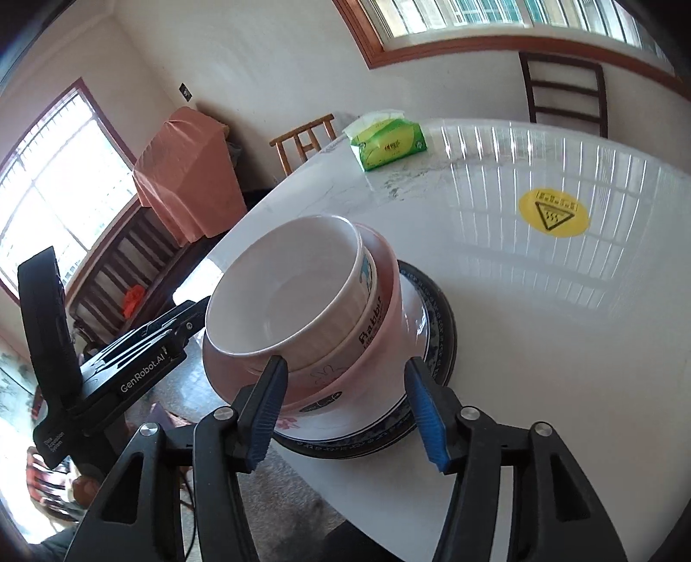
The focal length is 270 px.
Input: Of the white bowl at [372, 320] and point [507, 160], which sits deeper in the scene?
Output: point [507, 160]
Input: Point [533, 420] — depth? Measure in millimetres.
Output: ~144 millimetres
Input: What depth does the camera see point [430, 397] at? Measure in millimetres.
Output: ~84 millimetres
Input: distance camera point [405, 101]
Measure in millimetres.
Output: ~1007 millimetres
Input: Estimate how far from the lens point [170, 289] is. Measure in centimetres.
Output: ~201.9 centimetres
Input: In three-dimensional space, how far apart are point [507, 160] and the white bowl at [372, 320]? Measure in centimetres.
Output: ~39.9 centimetres
